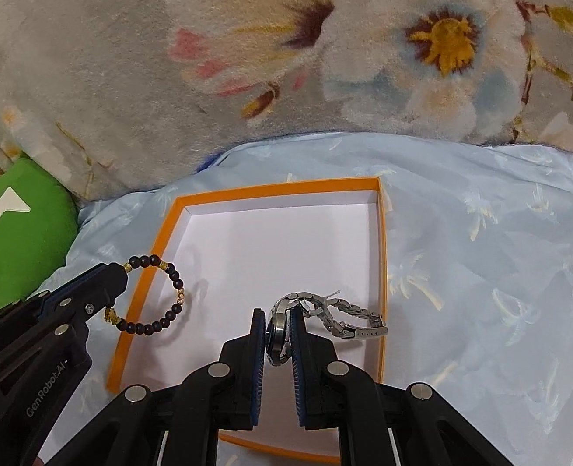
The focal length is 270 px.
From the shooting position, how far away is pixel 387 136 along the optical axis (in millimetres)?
252

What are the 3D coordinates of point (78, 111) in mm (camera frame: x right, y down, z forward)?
(-275, -169, 257)

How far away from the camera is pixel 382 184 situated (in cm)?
23.4

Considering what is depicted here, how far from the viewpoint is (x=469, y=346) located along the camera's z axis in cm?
14.9

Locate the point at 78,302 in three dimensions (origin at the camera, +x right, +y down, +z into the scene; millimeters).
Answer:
(-98, 31, 97)

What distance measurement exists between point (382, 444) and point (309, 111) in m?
0.285

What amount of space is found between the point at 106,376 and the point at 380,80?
1.290ft

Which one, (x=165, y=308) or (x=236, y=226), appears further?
(x=236, y=226)

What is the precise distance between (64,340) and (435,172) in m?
0.285

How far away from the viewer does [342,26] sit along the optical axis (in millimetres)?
180

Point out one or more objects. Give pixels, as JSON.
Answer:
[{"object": "bracelet", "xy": [172, 302]}, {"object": "silver metal watch", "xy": [333, 315]}]

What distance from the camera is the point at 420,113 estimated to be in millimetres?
234

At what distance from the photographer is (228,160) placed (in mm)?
313

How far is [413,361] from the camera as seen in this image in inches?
6.20

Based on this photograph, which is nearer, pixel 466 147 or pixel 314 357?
pixel 314 357

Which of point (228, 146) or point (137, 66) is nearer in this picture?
point (137, 66)

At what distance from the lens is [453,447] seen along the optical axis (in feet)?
0.133

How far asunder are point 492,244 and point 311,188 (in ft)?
0.550
